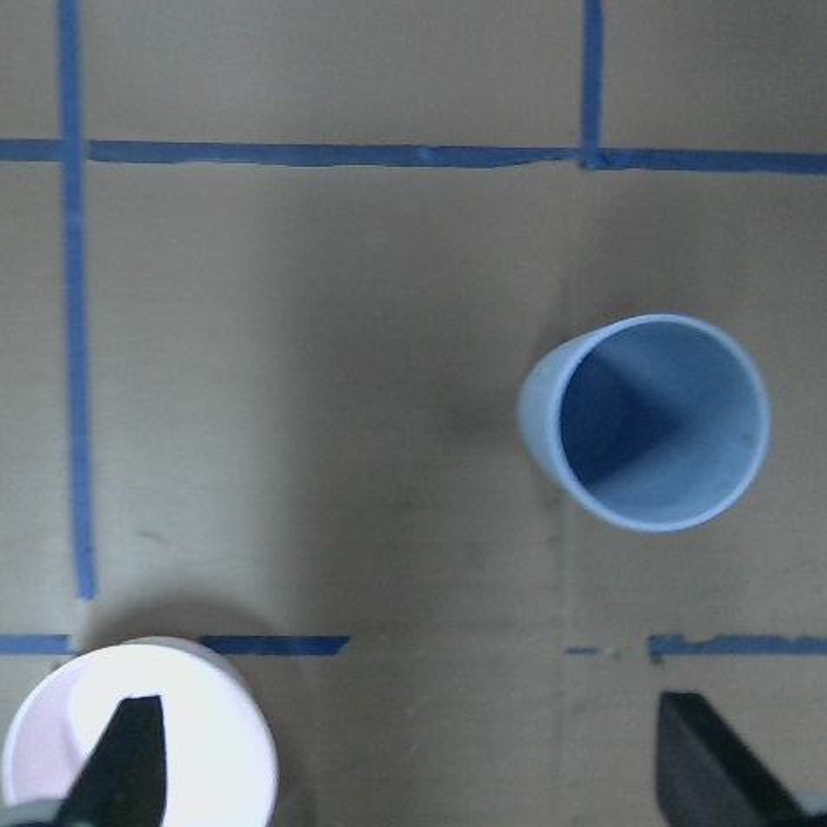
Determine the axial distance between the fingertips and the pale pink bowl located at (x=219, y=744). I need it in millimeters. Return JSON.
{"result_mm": 230}
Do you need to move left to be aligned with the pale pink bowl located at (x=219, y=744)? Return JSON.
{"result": true}
